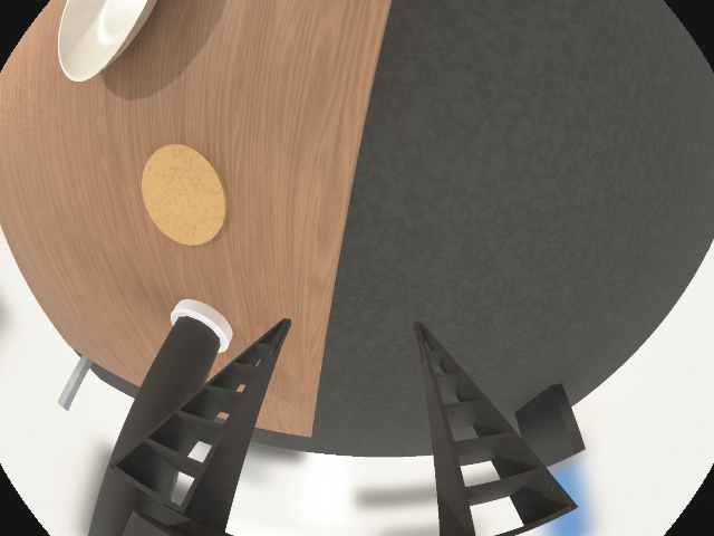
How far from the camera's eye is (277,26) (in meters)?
0.111

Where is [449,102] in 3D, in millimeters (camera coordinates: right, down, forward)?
(298, -537, 662)

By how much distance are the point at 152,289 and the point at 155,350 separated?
199 millimetres

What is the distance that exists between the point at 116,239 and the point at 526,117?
112.7cm

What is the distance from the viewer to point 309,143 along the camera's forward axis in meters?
0.167

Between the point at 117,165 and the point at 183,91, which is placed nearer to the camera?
the point at 183,91

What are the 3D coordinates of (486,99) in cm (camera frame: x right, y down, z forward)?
(43.5, -56.2, 63.9)

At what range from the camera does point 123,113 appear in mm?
131

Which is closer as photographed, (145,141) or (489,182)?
(145,141)

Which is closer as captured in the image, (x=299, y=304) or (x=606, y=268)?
(x=299, y=304)

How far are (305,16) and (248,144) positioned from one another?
0.350ft

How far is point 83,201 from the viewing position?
179mm

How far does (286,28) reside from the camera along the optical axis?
0.113m

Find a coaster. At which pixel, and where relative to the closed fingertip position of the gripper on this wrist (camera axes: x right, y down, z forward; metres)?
[184, 194], offset (-0.151, -0.097, 0.045)

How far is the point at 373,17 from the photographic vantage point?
10.9cm

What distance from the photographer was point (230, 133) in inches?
6.27

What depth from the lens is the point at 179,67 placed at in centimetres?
11.9

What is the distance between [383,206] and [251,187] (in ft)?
2.471
